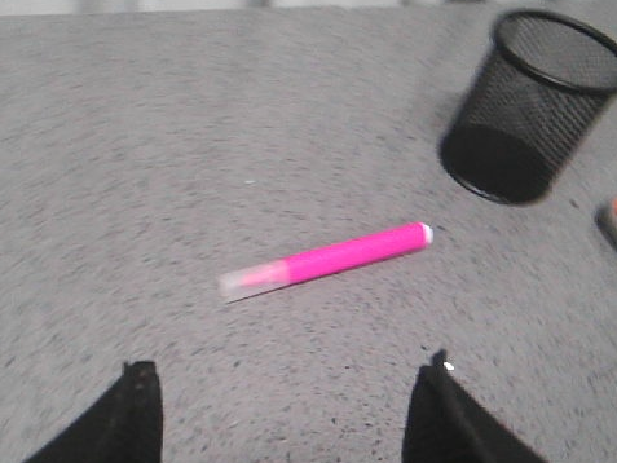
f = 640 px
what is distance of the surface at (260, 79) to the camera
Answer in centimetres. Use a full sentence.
The camera is separated from the surface at (260, 79) by 46.5 cm.

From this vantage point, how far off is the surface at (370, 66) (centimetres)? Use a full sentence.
From the lens, the surface at (370, 66) is about 50.7 cm away.

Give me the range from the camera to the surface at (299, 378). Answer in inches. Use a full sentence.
The depth of the surface at (299, 378) is 12.2 in.

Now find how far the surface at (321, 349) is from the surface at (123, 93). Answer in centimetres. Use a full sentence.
The Euclidean distance from the surface at (123, 93) to the surface at (321, 349) measures 22.3 cm.

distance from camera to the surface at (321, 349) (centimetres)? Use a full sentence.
In this image, the depth of the surface at (321, 349) is roughly 32.3 cm.

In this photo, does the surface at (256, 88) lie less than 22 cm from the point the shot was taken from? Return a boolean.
False

